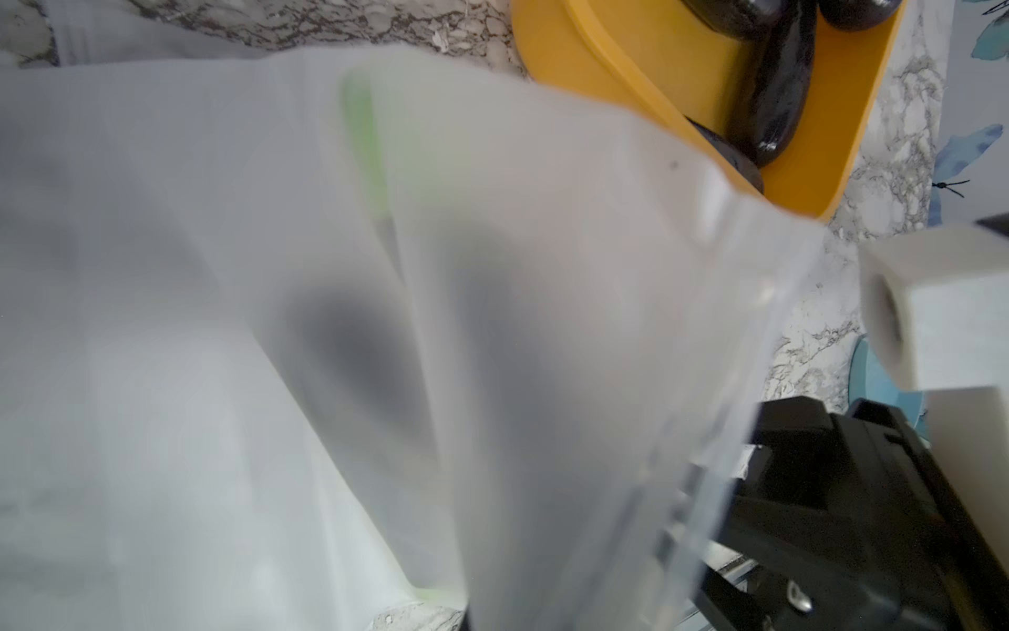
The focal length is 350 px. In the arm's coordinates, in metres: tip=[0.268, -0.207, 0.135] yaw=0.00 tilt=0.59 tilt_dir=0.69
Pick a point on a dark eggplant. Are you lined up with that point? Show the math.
Dark eggplant: at (775, 84)
Going straight down, the gripper lands at: (413, 396)
Gap right in the image ~ 0.248 m
Gap up in the image ~ 0.188 m
Image right, in the arm's axes = (cos(yaw), sin(yaw)) = (cos(0.00), sin(0.00)) = (1.000, 0.000)
Image up, in the arm's axes = (-sin(yaw), cos(yaw)) = (0.000, 1.000)
Move = gap right * image right + gap up * image up = 0.248 * (1.000, 0.000) + 0.188 * (0.000, 1.000) = (0.248, 0.188) m
Goal = tip + move = (0.268, -0.207) + (0.248, 0.188) = (0.516, -0.019) m
Length of the move = sqrt(0.248**2 + 0.188**2) = 0.311 m
Lined up (within 0.02 m)? 0.311 >= 0.02, so no
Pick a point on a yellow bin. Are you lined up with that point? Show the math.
Yellow bin: at (688, 62)
Going straight down, the gripper lands at: (413, 396)
Gap right in the image ~ 0.203 m
Gap up in the image ~ 0.209 m
Image right, in the arm's axes = (cos(yaw), sin(yaw)) = (cos(0.00), sin(0.00)) = (1.000, 0.000)
Image up, in the arm's axes = (-sin(yaw), cos(yaw)) = (0.000, 1.000)
Move = gap right * image right + gap up * image up = 0.203 * (1.000, 0.000) + 0.209 * (0.000, 1.000) = (0.203, 0.209) m
Goal = tip + move = (0.268, -0.207) + (0.203, 0.209) = (0.471, 0.002) m
Length of the move = sqrt(0.203**2 + 0.209**2) = 0.291 m
Lined up (within 0.02 m)? 0.291 >= 0.02, so no
